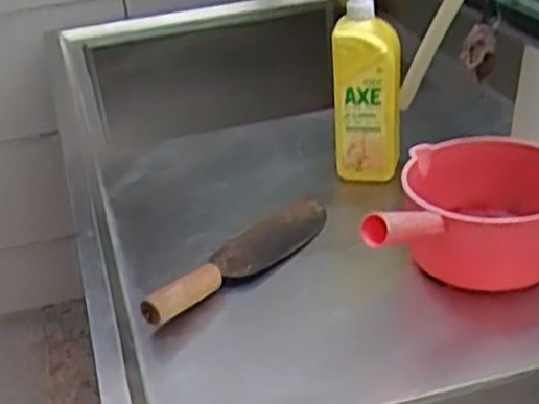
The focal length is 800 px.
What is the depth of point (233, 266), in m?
1.001
